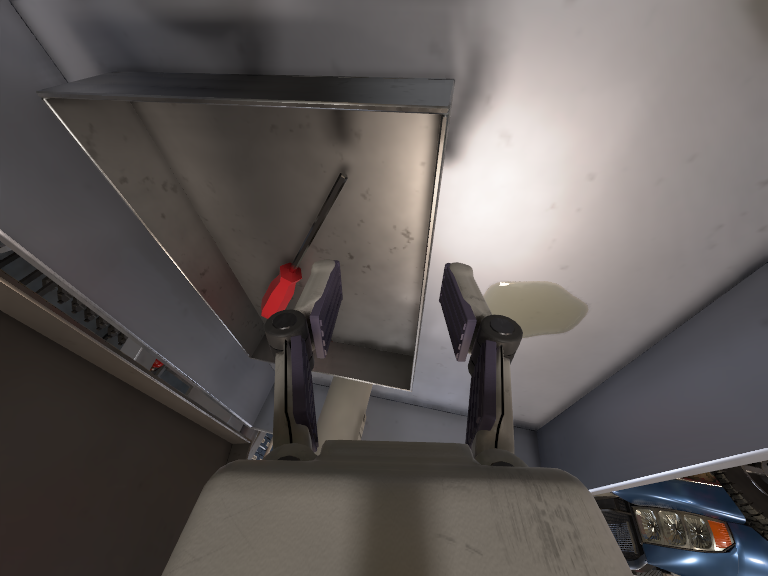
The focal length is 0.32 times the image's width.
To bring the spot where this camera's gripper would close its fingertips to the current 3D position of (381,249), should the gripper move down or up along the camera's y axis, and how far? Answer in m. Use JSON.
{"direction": "up", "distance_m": 0.037}

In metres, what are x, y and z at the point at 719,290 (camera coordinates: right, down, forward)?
(0.246, 0.002, 0.201)

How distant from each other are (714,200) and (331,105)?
0.221 metres

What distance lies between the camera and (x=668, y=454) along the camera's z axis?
0.225 m

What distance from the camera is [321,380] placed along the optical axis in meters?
0.511

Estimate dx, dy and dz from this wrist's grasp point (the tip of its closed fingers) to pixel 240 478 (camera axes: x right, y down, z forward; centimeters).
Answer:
(-2.9, 3.0, -8.8)

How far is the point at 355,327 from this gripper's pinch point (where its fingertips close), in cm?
21.5

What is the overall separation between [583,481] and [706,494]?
8.282 feet

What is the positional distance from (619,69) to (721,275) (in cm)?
16.9

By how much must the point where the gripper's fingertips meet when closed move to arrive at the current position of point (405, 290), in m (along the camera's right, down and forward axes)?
(0.017, -0.001, 0.135)

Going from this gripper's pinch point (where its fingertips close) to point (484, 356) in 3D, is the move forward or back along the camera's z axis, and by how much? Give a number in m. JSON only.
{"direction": "back", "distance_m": 0.046}

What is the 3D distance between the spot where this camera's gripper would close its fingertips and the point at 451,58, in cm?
12.3

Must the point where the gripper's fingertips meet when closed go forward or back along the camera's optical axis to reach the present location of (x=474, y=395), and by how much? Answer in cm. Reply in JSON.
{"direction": "back", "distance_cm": 4.7}

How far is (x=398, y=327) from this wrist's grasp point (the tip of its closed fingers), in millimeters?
191

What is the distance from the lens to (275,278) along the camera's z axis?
28.4cm

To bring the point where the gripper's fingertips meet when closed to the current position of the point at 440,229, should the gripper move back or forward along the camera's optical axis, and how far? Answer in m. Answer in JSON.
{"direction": "forward", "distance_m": 0.078}

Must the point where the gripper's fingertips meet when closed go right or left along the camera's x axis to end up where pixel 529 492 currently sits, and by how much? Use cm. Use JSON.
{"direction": "right", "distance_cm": 2.1}

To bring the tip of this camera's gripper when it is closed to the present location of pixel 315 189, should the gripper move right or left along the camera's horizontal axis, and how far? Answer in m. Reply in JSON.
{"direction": "left", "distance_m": 0.056}

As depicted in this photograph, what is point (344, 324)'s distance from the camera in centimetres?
34.3

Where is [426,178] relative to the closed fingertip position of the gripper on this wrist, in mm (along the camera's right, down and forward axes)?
(25, -77, 48)
